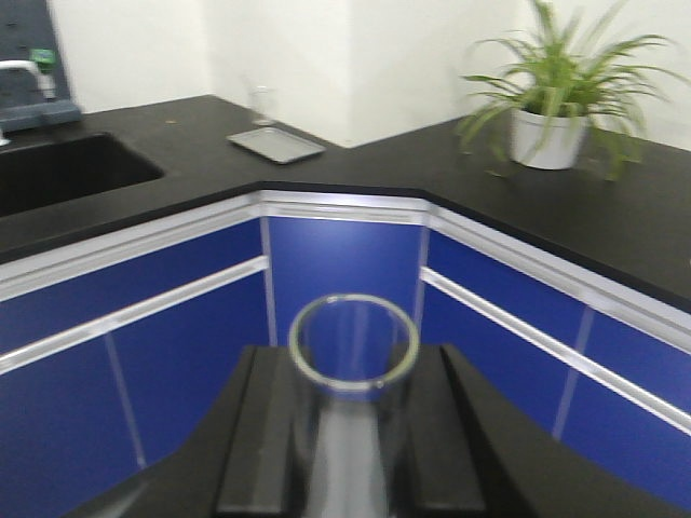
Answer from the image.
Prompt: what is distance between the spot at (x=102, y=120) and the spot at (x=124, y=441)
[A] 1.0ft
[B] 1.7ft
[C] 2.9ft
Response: [C]

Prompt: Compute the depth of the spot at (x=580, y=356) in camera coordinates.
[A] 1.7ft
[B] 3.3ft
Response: [B]

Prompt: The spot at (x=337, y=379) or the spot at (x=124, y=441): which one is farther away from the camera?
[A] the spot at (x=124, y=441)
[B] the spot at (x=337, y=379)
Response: [A]

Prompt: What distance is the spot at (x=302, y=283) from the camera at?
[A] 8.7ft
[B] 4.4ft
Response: [B]

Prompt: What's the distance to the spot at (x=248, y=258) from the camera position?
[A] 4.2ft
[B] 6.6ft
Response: [A]

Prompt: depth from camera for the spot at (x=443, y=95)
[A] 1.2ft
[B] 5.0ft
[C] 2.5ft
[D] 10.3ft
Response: [B]

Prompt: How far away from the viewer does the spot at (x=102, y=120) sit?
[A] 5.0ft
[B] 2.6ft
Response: [A]

